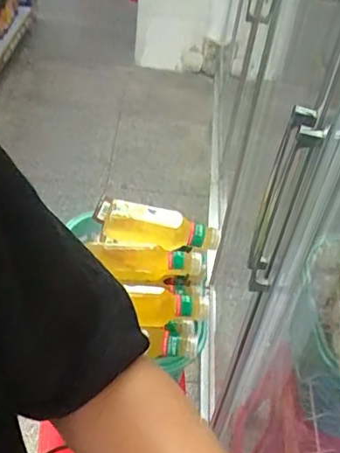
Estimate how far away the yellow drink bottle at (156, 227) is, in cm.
93.1
